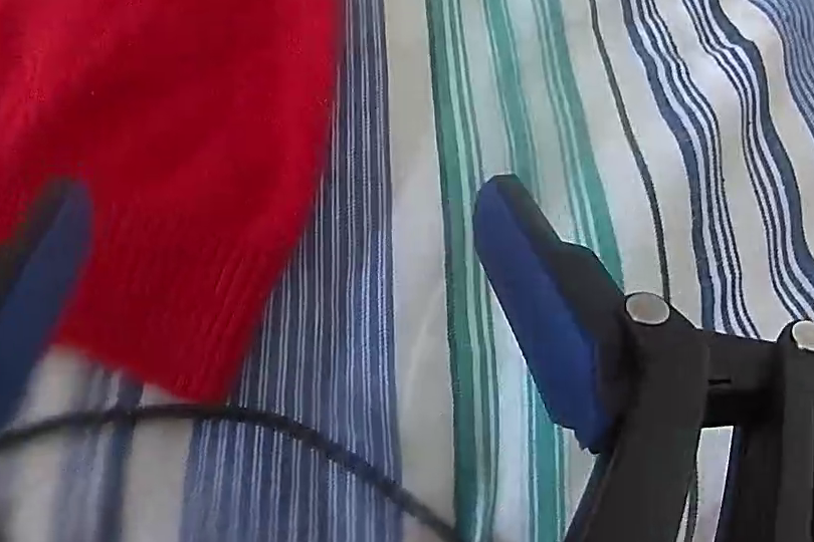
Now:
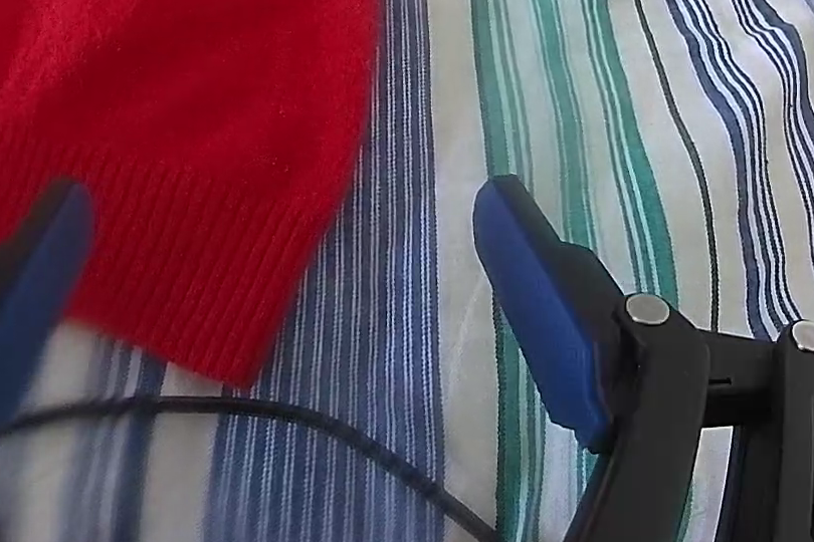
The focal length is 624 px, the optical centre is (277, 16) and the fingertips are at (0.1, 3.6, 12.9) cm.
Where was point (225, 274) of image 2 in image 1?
[195, 299]
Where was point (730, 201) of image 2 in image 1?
[683, 220]
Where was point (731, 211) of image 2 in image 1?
[684, 230]
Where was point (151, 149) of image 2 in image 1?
[125, 186]
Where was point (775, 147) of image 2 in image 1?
[732, 164]
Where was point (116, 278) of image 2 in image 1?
[96, 307]
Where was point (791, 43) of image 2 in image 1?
[751, 60]
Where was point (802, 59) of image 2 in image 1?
[762, 75]
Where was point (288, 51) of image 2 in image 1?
[253, 89]
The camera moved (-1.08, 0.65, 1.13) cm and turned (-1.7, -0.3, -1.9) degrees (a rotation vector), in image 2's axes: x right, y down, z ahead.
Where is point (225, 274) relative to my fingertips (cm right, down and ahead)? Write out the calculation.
Match in image 1: (195, 299)
Lens distortion: too large to triangulate
Depth ≈ 14.7 cm
Right of the camera ≈ -1.3 cm
Down from the camera ≈ 6.5 cm
From the fingertips = (right, down, depth) − fingertips = (-1.3, 6.5, 14.7) − (0.1, 3.6, 12.9) = (-1.4, 2.9, 1.8) cm
Between the fingers? no
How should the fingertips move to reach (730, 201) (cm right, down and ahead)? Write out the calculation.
Match in image 1: (683, 220)
Lens distortion: too large to triangulate
Depth ≈ 13.6 cm
Right of the camera ≈ 12.8 cm
Down from the camera ≈ 5.2 cm
From the fingertips = (right, down, depth) − fingertips = (12.8, 5.2, 13.6) − (0.1, 3.6, 12.9) = (12.7, 1.6, 0.7) cm
Between the fingers? no
